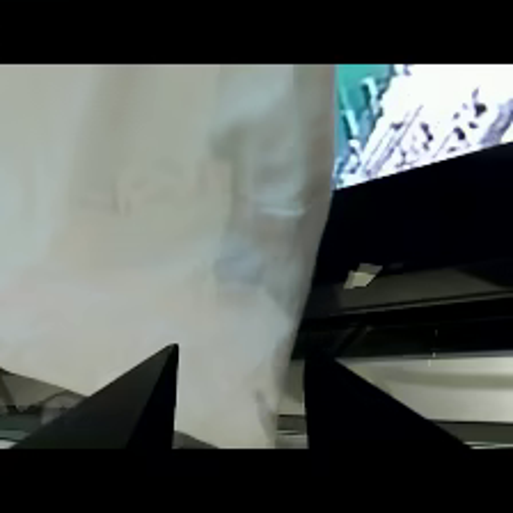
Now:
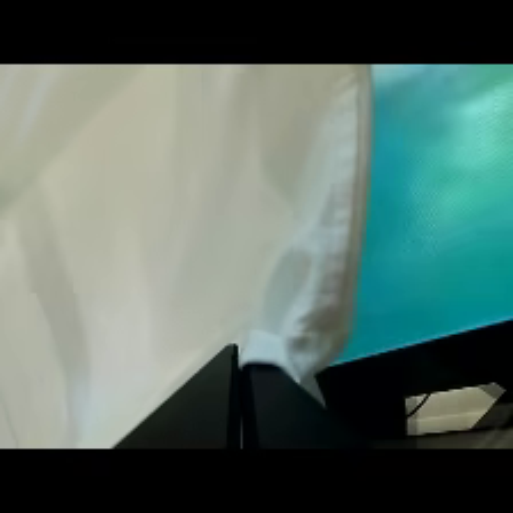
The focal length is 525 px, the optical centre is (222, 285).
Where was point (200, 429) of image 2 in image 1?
on the gripper
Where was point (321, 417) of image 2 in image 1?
on the gripper
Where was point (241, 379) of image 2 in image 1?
on the gripper
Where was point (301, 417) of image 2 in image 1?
on the gripper
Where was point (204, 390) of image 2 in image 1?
on the gripper
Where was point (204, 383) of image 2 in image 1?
on the gripper
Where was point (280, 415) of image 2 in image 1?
on the gripper
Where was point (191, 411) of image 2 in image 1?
on the gripper
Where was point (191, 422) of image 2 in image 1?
on the gripper
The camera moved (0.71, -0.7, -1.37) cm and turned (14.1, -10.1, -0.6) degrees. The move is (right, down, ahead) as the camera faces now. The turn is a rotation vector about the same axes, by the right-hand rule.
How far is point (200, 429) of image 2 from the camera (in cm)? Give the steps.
Match in image 1: it moves with the camera, so can't triangulate
Depth ≈ 10.9 cm
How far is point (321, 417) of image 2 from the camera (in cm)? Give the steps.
Match in image 1: it moves with the camera, so can't triangulate
Depth ≈ 11.4 cm
